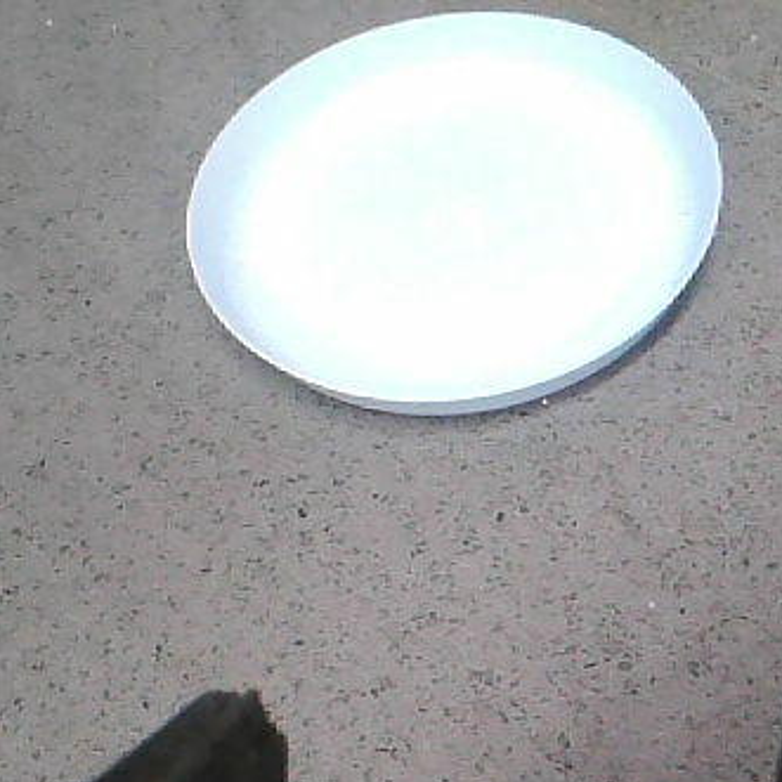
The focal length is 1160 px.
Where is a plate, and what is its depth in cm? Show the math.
Pixel: (466, 201)
Edge pixels: (187, 212), (717, 212)
Size in the image = 717 - 187 = 530 px
Physical size ≈ 18.2 cm
Depth = focal length · physical size / size in the image = 1160 · 18.2 / 530 = 39.8 cm
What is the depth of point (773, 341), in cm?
37.6
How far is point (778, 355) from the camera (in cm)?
37.3
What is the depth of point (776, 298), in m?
0.385
